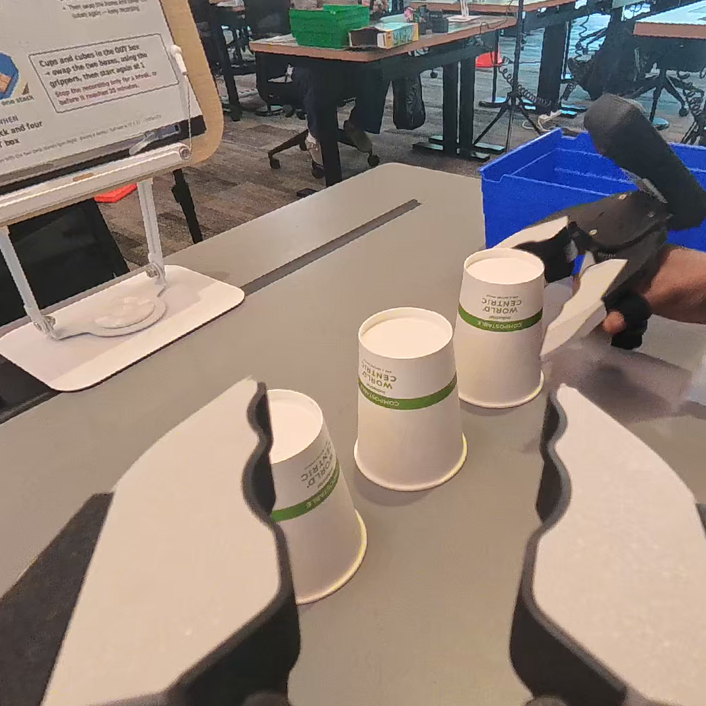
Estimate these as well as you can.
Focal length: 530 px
I'd like the distance from the camera to point column 136, row 209.
Options: 31.4 centimetres | 148.7 centimetres | 323.4 centimetres | 68.4 centimetres
323.4 centimetres
I want the one farther from the camera, point column 114, row 24 or point column 362, row 487.
Options: point column 114, row 24 | point column 362, row 487
point column 114, row 24
Tell me how far into the scene point column 584, row 704 sits, measured from the camera.
Options: 5.9 centimetres | 9.4 centimetres
5.9 centimetres
How distant is point column 47, row 572 from point column 362, row 487?
Options: 18.1 centimetres | 32.8 centimetres
32.8 centimetres
Q: distance between point column 114, row 24 and point column 340, row 564?
Options: 50.1 centimetres | 81.2 centimetres | 213.3 centimetres | 131.6 centimetres
50.1 centimetres
What distance is point column 248, row 692 from the camera at?
Options: 3.0 centimetres | 6.5 centimetres
6.5 centimetres
In this picture, how far from the camera is point column 47, row 572?
Options: 12.5 centimetres | 7.6 centimetres | 34.3 centimetres | 20.7 centimetres
7.6 centimetres
